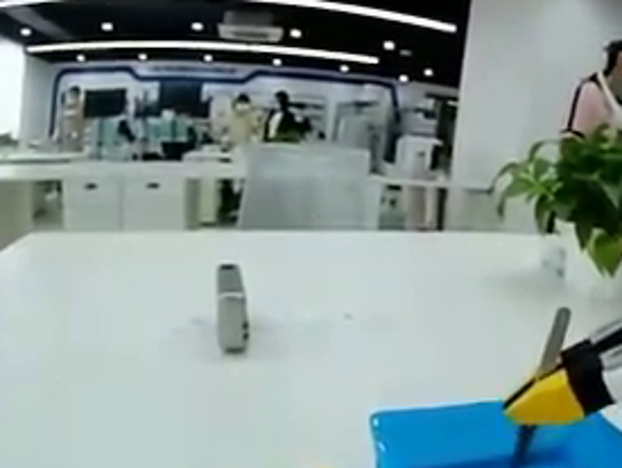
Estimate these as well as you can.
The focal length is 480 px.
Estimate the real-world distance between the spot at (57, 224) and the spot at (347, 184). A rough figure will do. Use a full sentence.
As the crow flies, the spot at (57, 224) to the spot at (347, 184) is 2.2 m.

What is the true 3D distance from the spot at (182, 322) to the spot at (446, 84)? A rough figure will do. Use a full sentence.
In the real scene, the spot at (182, 322) and the spot at (446, 84) are separated by 5.1 m, point to point.

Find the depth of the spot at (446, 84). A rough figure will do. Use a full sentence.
The distance between the lens and the spot at (446, 84) is 5.0 m.

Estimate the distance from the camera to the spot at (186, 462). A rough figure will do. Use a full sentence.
Looking through the camera, the spot at (186, 462) is about 0.3 m away.

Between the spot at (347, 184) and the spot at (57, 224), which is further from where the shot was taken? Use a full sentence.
From the camera's viewpoint, the farther of the spot at (57, 224) and the spot at (347, 184) is the spot at (57, 224).

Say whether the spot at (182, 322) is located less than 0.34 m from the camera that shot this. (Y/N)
N.

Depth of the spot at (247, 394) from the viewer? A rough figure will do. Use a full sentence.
Looking through the camera, the spot at (247, 394) is about 0.4 m away.

